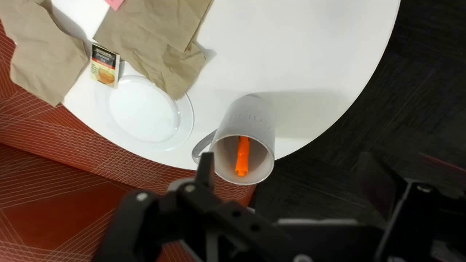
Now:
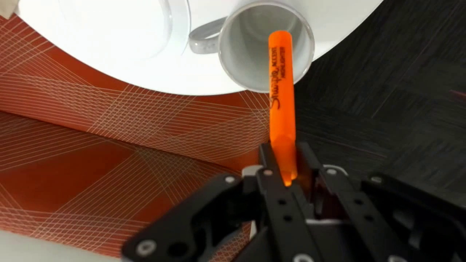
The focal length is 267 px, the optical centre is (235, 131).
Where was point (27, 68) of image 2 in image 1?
[46, 116]
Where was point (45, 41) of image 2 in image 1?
hidden
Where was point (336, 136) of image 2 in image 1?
[319, 184]
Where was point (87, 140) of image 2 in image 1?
[90, 181]
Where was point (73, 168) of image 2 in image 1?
[75, 207]
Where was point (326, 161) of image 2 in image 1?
[309, 207]
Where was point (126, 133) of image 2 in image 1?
[127, 176]
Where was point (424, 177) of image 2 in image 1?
hidden
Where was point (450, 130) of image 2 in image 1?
hidden
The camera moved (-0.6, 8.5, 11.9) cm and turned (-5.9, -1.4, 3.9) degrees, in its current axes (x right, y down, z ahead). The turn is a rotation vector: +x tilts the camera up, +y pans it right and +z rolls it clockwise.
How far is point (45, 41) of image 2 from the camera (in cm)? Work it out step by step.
Same point in image 1: hidden, so can't triangulate
Estimated depth: about 71.2 cm
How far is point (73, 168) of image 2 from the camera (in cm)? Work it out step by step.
Same point in image 1: (75, 207)
Lens distortion: small
With the camera's turn undone = (75, 207) rotated by (5.9, 1.4, -3.9) degrees = (92, 187)
Shift in x = 92 - 73 = 19 px
Pixels from centre = 92 - 235 = -143 px
Depth = (focal length * move right - pixels from centre * move ahead) / shift = (267 * (-0.6) - (-143) * 11.9) / 19 = (-160.2 - (-1701.7)) / 19 = 1541.5 / 19 = 81.1 cm
